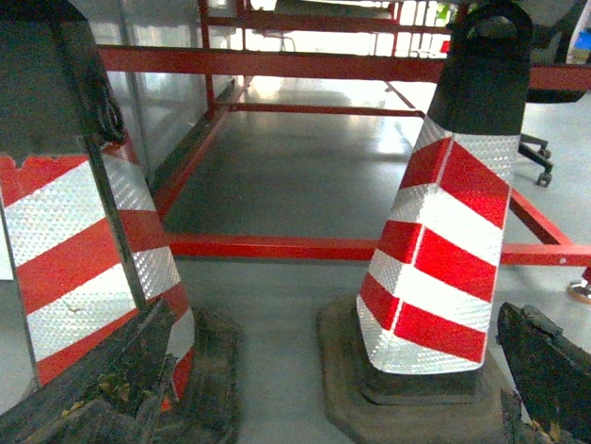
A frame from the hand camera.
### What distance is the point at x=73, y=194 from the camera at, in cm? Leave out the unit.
41.7

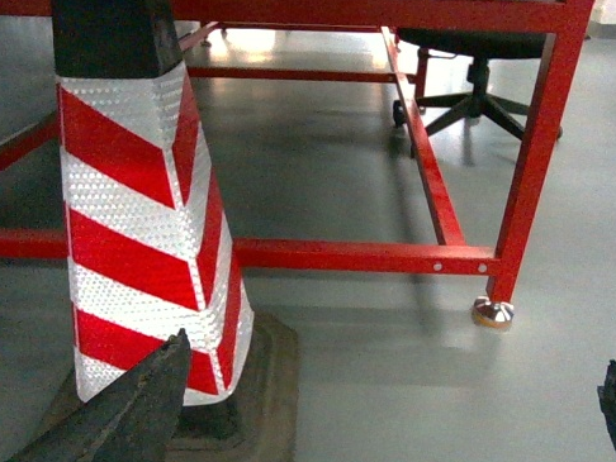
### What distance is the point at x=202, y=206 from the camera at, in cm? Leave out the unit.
60.1

